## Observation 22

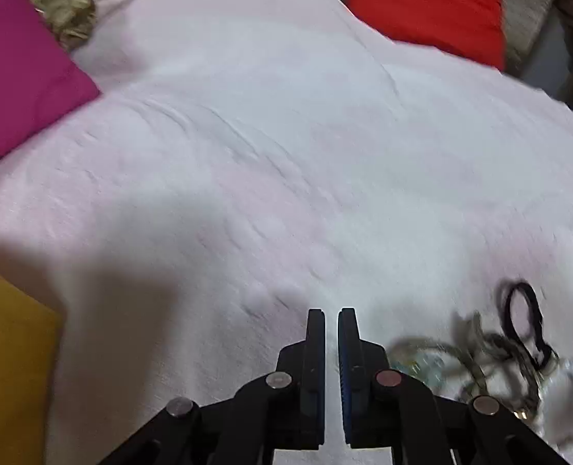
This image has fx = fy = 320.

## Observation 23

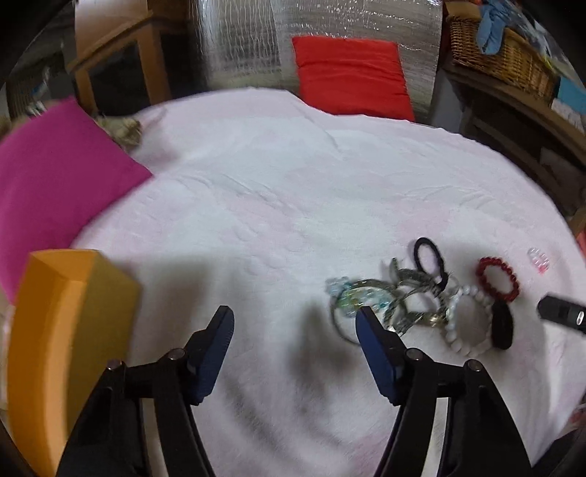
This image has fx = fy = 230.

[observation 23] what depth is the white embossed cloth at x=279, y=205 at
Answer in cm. It's about 24.4 cm away.
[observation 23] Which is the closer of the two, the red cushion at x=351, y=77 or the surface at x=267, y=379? It's the surface at x=267, y=379.
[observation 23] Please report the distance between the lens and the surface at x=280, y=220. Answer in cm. Roughly 22.9 cm from the viewpoint.
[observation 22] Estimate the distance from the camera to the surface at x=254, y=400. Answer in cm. 6.8 cm.
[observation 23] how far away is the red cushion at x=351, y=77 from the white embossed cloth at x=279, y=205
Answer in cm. Looks like 64.1 cm.
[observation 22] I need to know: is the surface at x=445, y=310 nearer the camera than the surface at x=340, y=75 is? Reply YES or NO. YES
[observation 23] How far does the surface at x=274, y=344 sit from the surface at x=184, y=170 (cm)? Straight line: 33.1 cm.
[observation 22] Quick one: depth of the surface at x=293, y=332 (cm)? About 15.2 cm.
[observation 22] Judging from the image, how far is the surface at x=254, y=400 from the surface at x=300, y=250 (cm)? roughly 11.6 cm
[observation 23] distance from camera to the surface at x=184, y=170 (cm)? The depth is 34.0 cm.
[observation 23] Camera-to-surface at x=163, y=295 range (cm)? Roughly 17.6 cm.
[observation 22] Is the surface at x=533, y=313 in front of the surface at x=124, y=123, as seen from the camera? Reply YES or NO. YES
